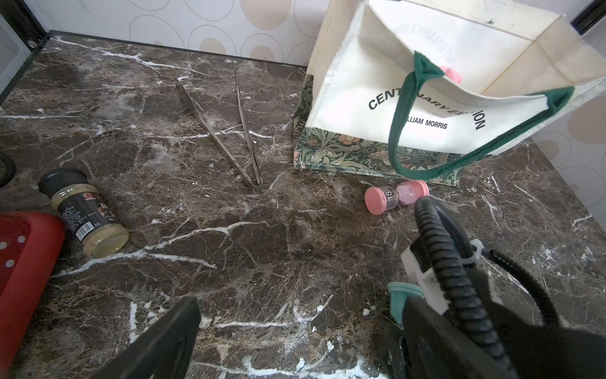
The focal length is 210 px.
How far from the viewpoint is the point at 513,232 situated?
40.6cm

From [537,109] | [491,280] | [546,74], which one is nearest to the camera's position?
[537,109]

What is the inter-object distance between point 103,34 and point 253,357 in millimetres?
620

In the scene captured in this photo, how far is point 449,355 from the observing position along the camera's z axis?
0.222 feet

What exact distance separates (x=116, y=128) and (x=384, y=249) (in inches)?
17.78

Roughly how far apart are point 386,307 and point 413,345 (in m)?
0.235

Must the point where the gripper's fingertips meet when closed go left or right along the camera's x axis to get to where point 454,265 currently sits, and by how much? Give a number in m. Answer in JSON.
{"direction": "right", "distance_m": 0.068}

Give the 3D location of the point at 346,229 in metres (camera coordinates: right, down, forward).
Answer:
(0.071, 0.060, 0.333)

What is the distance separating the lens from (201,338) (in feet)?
0.766

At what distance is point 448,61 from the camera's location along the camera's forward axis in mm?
358

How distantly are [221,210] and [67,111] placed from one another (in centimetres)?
28.1

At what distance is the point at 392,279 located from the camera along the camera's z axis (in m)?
0.311

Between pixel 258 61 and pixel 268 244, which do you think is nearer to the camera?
pixel 268 244

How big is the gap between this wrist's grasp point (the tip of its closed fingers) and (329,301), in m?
0.208

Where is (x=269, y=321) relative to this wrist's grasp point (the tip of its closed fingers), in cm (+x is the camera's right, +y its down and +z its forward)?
(-3.7, 9.8, 15.9)

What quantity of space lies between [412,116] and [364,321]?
0.268 meters

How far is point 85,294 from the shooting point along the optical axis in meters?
0.230

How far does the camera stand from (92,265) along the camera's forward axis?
0.243 m

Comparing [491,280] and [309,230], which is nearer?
[309,230]

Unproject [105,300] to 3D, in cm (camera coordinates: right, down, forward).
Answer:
(-21.2, 11.4, 23.1)

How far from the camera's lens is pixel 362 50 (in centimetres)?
21.8

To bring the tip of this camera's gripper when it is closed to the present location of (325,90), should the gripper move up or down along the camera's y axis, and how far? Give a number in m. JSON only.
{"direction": "up", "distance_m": 0.158}

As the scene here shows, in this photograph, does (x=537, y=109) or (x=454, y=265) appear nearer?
(x=454, y=265)

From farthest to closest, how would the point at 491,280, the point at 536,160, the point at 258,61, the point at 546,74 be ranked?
the point at 536,160, the point at 258,61, the point at 491,280, the point at 546,74

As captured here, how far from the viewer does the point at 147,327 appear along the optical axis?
0.228 meters

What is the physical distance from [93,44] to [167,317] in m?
0.553

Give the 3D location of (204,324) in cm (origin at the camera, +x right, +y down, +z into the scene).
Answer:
(-10.9, 14.4, 24.0)
